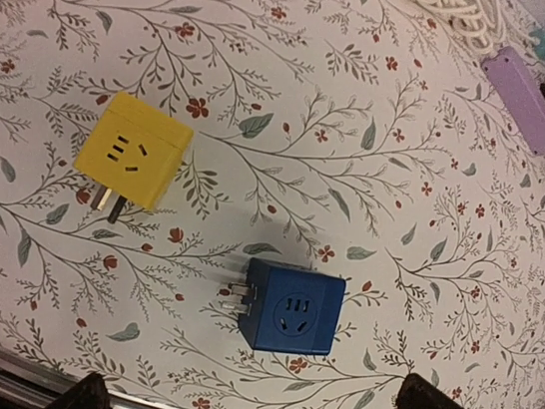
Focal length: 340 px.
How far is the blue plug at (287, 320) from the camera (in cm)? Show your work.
True size ≈ 5.9 cm
Endpoints: (281, 352), (298, 269)
Size in pixels = √((298 - 281)² + (352 - 269)²) = 85 px
Depth = focal length · true size / size in pixels = 340 · 5.9 / 85 = 23.6 cm
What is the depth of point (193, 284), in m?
0.27
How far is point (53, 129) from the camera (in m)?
0.24
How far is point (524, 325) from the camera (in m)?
0.37
